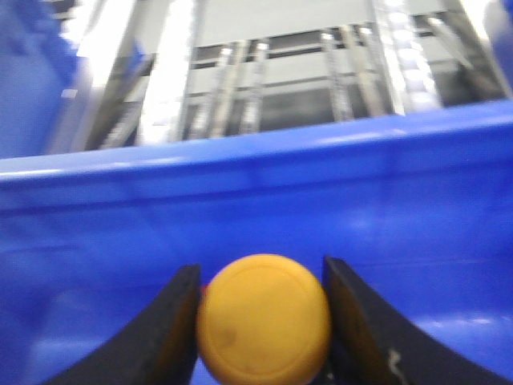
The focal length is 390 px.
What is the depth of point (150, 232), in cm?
24.4
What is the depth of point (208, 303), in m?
0.097
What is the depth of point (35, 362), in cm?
29.9
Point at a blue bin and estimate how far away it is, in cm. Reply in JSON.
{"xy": [405, 196], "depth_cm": 21.2}
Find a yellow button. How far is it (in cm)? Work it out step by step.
Location: (264, 312)
Edges: (197, 319), (329, 319)
Size in the image = 329 - 197 = 132 px
True size ~ 3.2 cm
Distance from the camera = focal length * true size / size in the image = 390 * 3.2 / 132 = 9.5 cm
